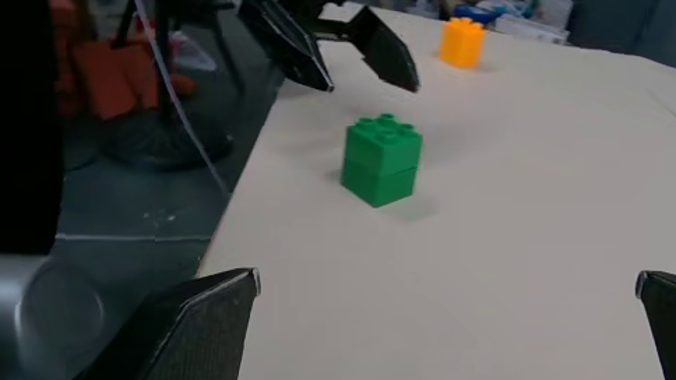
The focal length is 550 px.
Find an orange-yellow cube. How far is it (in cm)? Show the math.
Position in the image: (461, 34)
Edge pixels: (456, 66), (466, 18)
Size in pixels = sqrt((466 - 456)^2 + (66 - 18)^2) = 49 px
True size: about 4.6 cm
Distance from the camera = focal length * true size / size in pixels = 550 * 4.6 / 49 = 51.6 cm
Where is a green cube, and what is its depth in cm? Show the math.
Position in the image: (384, 145)
Edge pixels: (345, 145), (421, 145)
Size in pixels = 421 - 345 = 76 px
True size: about 4.2 cm
Distance from the camera = focal length * true size / size in pixels = 550 * 4.2 / 76 = 30.4 cm
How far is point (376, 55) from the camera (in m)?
0.374
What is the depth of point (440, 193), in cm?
34.2
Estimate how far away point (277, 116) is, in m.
0.363
